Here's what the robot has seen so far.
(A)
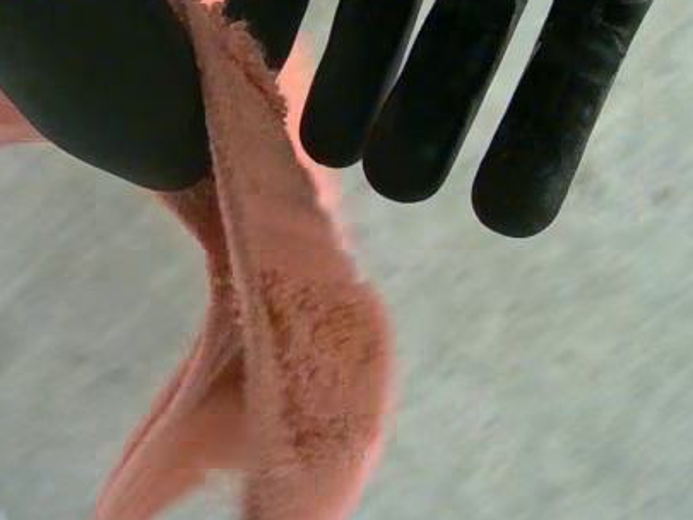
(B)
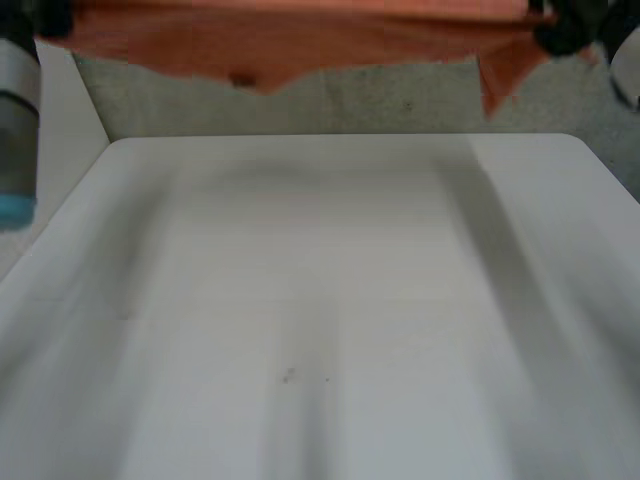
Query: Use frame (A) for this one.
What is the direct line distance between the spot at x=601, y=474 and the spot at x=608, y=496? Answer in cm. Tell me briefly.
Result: Straight line: 1.7 cm.
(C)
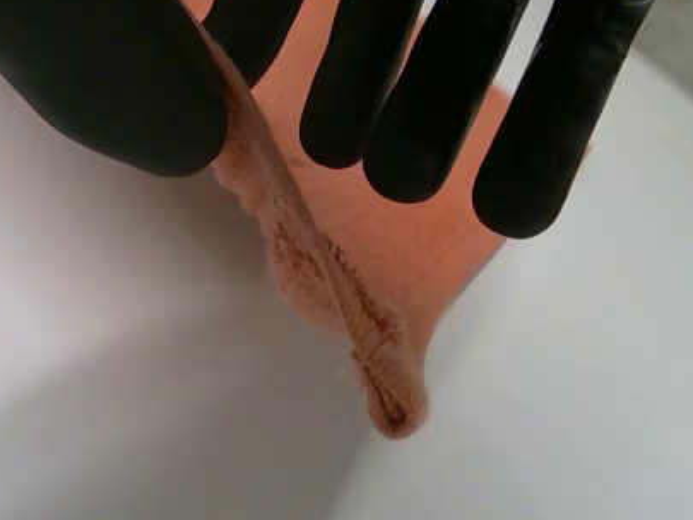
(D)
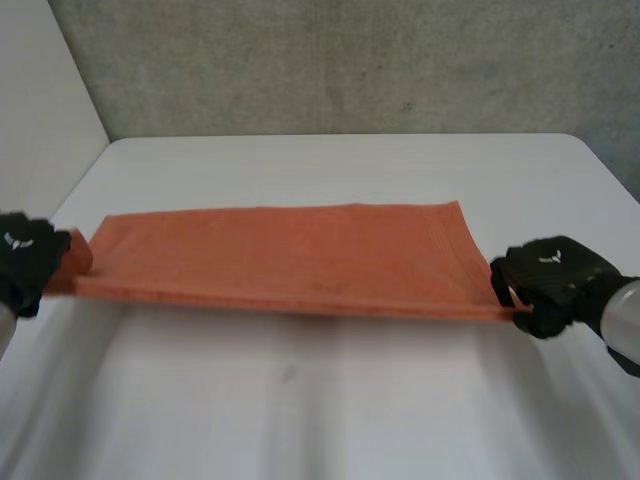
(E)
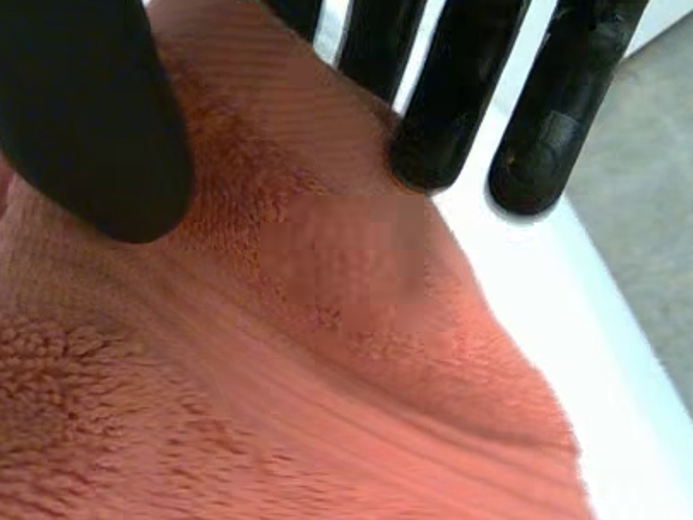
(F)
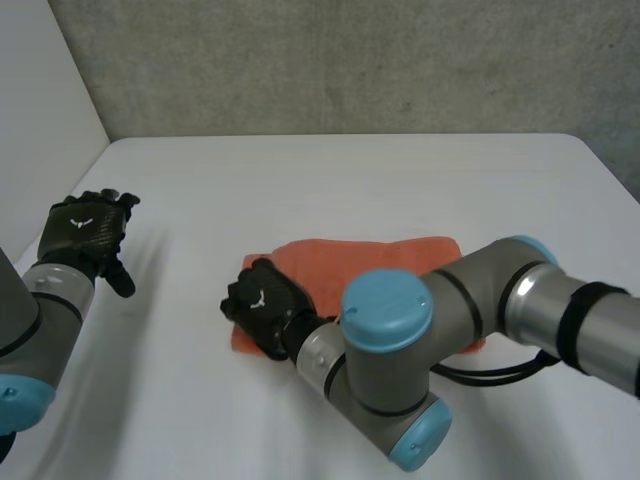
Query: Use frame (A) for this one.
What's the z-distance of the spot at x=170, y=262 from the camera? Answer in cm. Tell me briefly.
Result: Close to 60.7 cm.
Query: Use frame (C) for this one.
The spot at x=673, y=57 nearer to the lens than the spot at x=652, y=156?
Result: No.
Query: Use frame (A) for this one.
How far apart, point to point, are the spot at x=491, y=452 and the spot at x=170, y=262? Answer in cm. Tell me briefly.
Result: ~31.9 cm
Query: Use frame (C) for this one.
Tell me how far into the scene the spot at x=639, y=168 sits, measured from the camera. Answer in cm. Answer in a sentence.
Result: It's 51.4 cm away.
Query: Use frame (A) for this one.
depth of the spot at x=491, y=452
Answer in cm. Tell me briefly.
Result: Around 56.0 cm.
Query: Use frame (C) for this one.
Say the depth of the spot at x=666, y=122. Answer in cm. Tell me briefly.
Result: Maybe 59.1 cm.
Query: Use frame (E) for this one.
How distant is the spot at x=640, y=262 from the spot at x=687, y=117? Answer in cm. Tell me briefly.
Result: Estimated: 16.9 cm.
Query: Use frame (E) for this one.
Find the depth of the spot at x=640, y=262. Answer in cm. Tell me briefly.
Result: About 70.7 cm from the camera.
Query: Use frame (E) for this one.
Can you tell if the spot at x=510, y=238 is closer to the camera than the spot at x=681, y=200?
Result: Yes.
